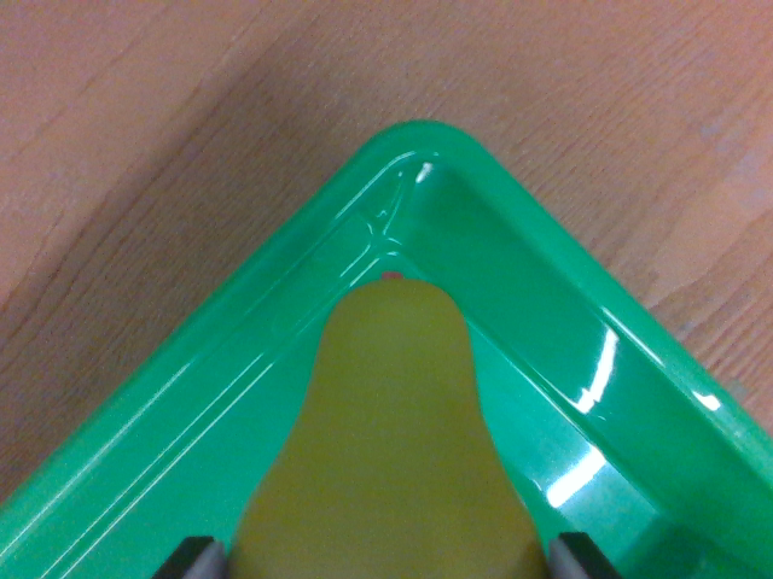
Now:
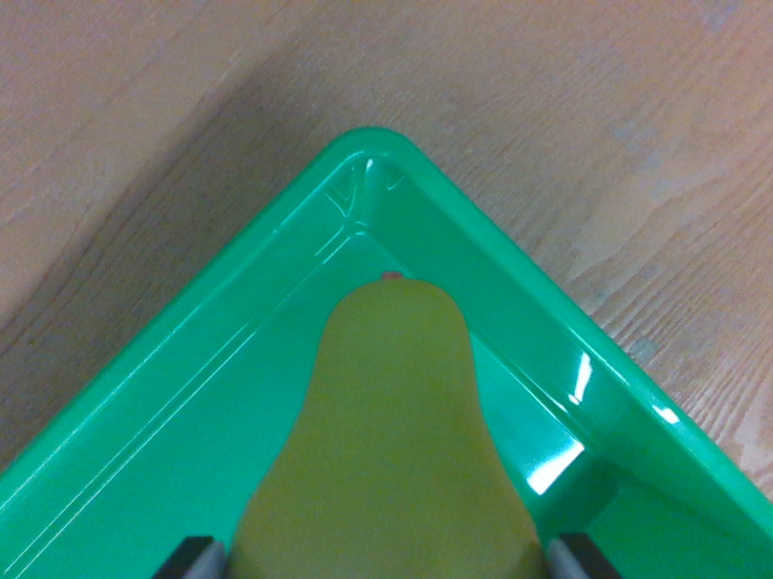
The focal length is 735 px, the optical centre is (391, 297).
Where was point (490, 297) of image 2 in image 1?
[566, 340]
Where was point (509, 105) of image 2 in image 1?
[573, 96]
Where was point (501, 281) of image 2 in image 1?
[591, 325]
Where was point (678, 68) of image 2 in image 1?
out of view
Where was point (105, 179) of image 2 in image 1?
[78, 185]
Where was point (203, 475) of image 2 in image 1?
hidden
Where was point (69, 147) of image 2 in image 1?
[34, 147]
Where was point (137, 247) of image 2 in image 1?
[117, 270]
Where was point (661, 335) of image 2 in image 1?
[754, 376]
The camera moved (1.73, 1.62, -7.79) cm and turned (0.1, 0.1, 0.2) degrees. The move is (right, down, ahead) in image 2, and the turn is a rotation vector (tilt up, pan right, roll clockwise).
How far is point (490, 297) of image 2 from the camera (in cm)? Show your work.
Same point in image 1: (566, 340)
Lens distortion: small
Corrected for the turn = (566, 340) rotated by (-0.1, -0.1, -0.2) degrees = (565, 341)
Parallax in x = 565 - 490 = 75 px
Pixels from centre = 565 - 391 = 174 px
Depth = (focal length × move right - pixels from centre × move ahead) / parallax = (735 × 1.73 - 174 × (-7.79)) / 75 = (1271.55 - (-1355.46)) / 75 = 2627.01 / 75 = 35.0 cm
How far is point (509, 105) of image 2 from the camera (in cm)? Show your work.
Same point in image 1: (573, 96)
Lens distortion: small
Corrected for the turn = (573, 96) rotated by (-0.1, -0.1, -0.2) degrees = (571, 97)
Parallax in x = 571 - 509 = 62 px
Pixels from centre = 571 - 391 = 180 px
Depth = (focal length × move right - pixels from centre × move ahead) / parallax = (735 × 1.73 - 180 × (-7.79)) / 62 = (1271.55 - (-1402.2)) / 62 = 2673.75 / 62 = 43.1 cm
